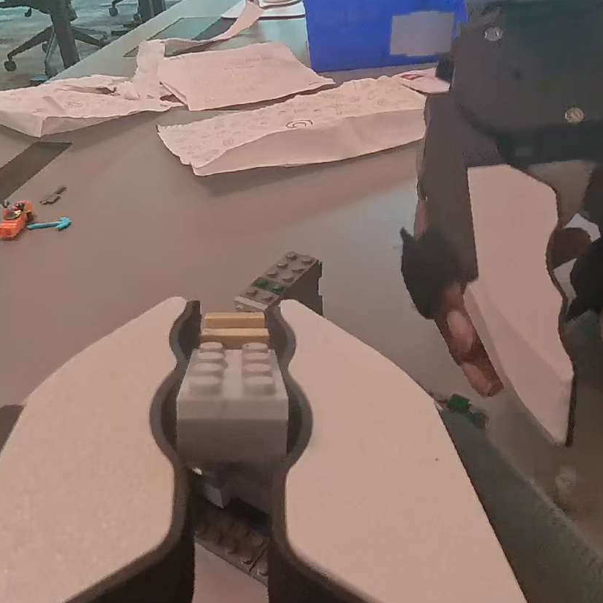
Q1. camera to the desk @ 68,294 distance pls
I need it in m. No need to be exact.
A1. 0.39 m

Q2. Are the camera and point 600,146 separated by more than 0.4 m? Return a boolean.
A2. false

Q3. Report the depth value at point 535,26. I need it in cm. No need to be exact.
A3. 22 cm

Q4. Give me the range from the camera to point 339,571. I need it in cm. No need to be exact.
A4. 7 cm

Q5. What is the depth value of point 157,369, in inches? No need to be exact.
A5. 4 in

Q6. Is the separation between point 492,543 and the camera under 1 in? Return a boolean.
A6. false

